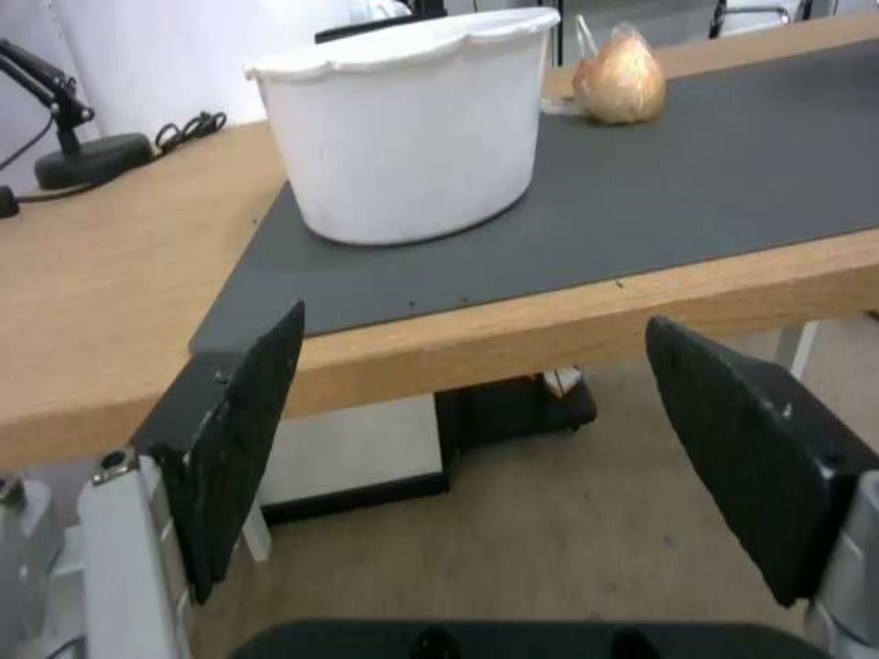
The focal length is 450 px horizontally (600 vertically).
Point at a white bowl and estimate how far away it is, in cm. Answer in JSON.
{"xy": [404, 124], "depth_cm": 25.3}
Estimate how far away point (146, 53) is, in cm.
75.8
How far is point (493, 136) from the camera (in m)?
0.277
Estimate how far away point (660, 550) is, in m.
0.985
